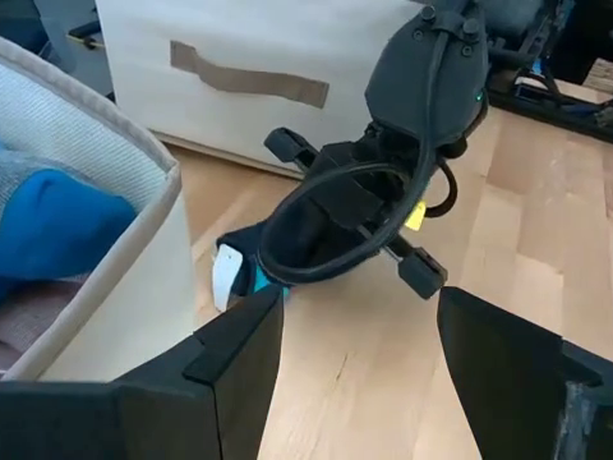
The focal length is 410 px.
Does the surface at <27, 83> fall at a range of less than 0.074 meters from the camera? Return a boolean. false
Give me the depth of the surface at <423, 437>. Close to 288 millimeters.
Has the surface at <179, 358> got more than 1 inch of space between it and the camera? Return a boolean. true
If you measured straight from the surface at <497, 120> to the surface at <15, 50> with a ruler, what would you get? Just about 608 millimeters.
